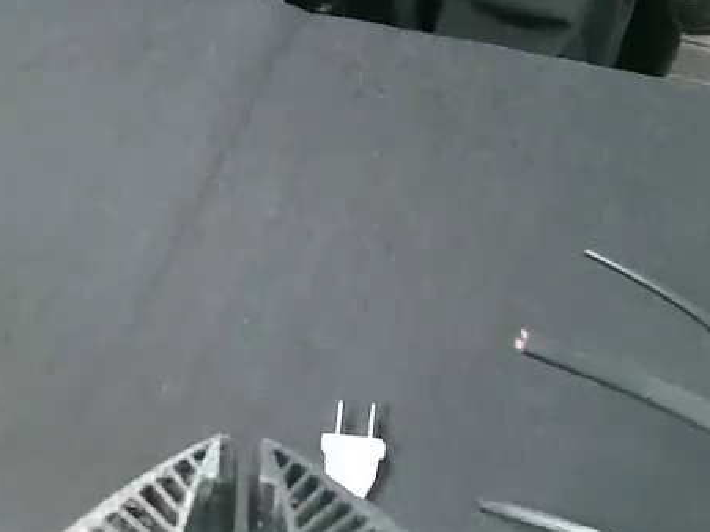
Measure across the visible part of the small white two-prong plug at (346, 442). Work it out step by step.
Real size ≈ 2.4 cm
Edges: (323, 434), (382, 456)
Size in pixels = sqrt((382 - 323)^2 + (456 - 434)^2) = 63 px
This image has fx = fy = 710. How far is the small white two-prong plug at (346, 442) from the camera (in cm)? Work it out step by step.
Depth = focal length * real size / size in pixels = 710 * 2.4 / 63 = 27.0 cm
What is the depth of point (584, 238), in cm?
28.1
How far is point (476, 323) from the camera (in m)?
0.28
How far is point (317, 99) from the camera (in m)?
0.33
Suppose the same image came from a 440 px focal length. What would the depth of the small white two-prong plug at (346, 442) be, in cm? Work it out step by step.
Depth = focal length * real size / size in pixels = 440 * 2.4 / 63 = 16.8 cm
